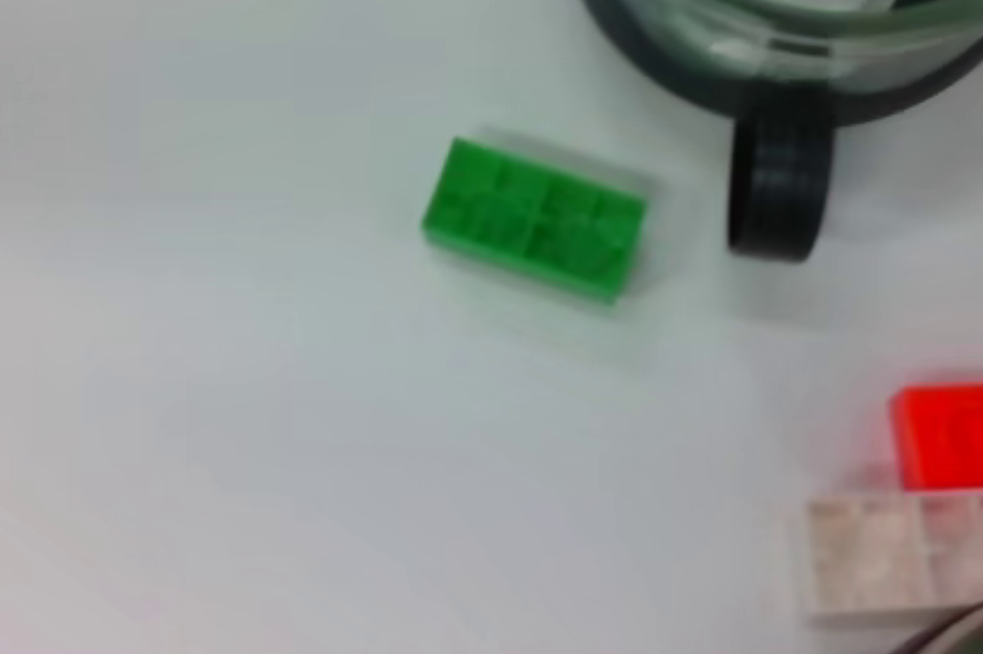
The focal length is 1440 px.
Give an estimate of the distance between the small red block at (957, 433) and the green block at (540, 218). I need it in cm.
About 6.8 cm apart.
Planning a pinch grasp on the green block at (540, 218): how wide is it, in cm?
My estimate is 1.7 cm.
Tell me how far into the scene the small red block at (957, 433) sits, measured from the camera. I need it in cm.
About 20.9 cm from the camera.
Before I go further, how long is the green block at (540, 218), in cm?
Around 3.2 cm, longest side.
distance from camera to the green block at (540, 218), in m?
Approximately 0.224 m.
